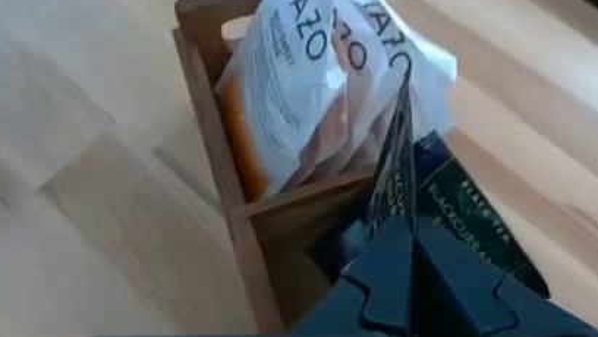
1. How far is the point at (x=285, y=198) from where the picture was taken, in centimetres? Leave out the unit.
16.8
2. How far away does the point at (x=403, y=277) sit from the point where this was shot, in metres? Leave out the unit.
0.073
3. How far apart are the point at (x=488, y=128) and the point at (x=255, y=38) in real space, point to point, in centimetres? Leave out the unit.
12.6
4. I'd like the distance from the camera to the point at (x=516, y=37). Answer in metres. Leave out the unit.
0.252
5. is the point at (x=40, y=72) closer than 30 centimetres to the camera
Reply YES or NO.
YES
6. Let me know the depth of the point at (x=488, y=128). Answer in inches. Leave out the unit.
9.1
